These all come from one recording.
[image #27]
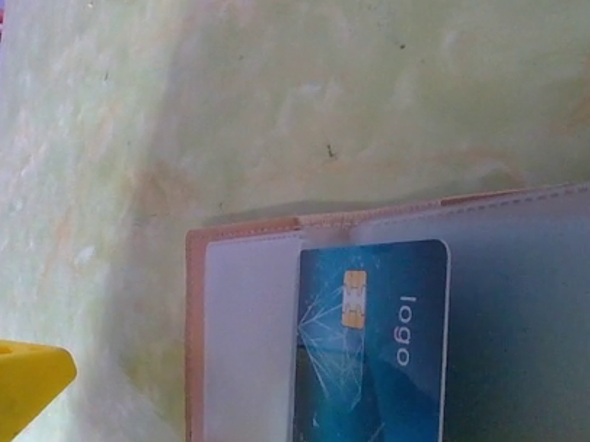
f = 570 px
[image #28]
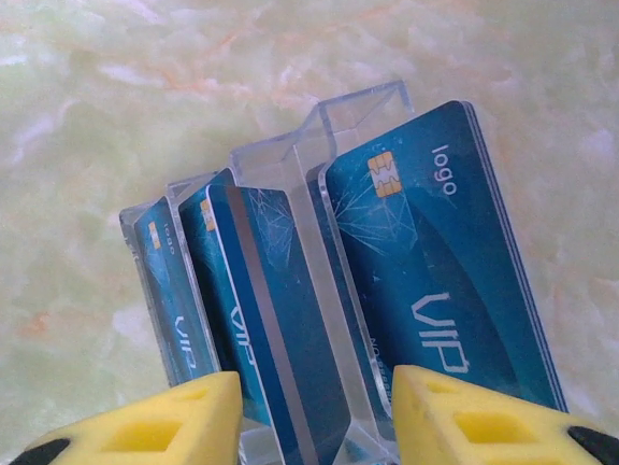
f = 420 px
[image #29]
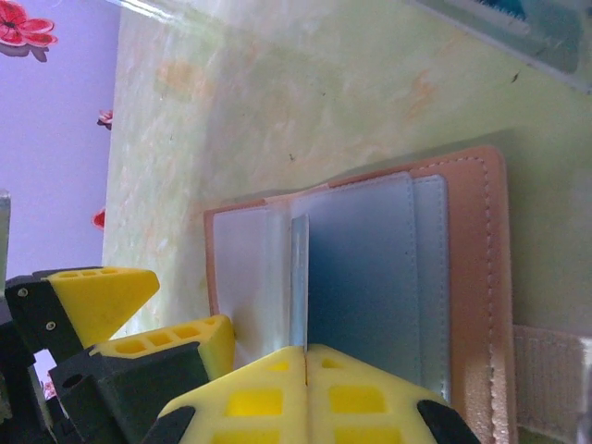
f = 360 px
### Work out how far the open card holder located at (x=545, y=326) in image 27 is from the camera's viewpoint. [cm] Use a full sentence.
From where the picture was taken, the open card holder located at (x=545, y=326) in image 27 is about 9.0cm away.

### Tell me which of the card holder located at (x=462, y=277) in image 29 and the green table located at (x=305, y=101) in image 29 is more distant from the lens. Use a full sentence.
Looking at the card holder located at (x=462, y=277) in image 29 and the green table located at (x=305, y=101) in image 29, the one further back is the green table.

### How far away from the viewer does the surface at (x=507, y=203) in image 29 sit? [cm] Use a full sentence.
The surface at (x=507, y=203) in image 29 is at a depth of 8.1cm.

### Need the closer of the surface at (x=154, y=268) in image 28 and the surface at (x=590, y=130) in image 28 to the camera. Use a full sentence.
Of the surface at (x=590, y=130) in image 28 and the surface at (x=154, y=268) in image 28, the one nearer the lens is the surface at (x=154, y=268) in image 28.

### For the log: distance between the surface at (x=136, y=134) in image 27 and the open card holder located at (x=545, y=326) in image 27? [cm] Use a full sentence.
The 3D distance between the surface at (x=136, y=134) in image 27 and the open card holder located at (x=545, y=326) in image 27 comes to 19.7cm.

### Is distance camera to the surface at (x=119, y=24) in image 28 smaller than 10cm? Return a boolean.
false

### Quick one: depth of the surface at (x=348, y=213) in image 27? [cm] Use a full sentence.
From the lens, the surface at (x=348, y=213) in image 27 is about 13.6cm away.

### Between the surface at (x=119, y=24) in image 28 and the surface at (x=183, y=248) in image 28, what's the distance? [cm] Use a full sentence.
distance from the surface at (x=119, y=24) in image 28 to the surface at (x=183, y=248) in image 28 is roughly 12.7cm

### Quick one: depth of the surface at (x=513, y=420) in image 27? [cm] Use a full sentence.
The picture puts the surface at (x=513, y=420) in image 27 at a depth of 9.2cm.

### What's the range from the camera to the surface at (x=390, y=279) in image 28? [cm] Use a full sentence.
The surface at (x=390, y=279) in image 28 appears at a camera distance of 11.6cm.

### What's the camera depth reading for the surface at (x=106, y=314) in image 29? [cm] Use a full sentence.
The surface at (x=106, y=314) in image 29 has a depth from the camera of 23.1cm.

